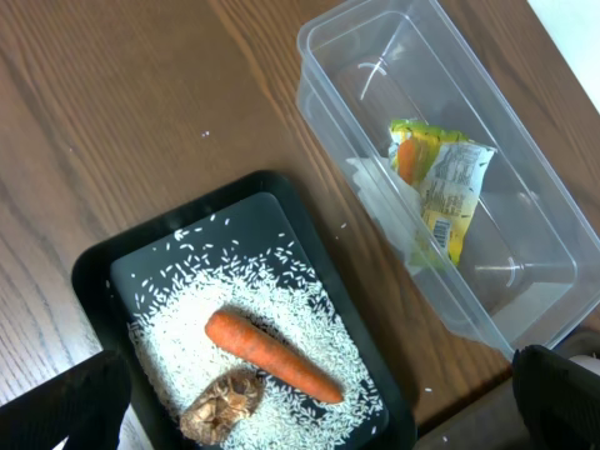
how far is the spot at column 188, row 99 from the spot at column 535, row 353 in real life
37.5 cm

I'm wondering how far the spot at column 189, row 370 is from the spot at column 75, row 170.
20.1 cm

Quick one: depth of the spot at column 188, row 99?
39.3 cm

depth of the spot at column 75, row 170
36.6 cm

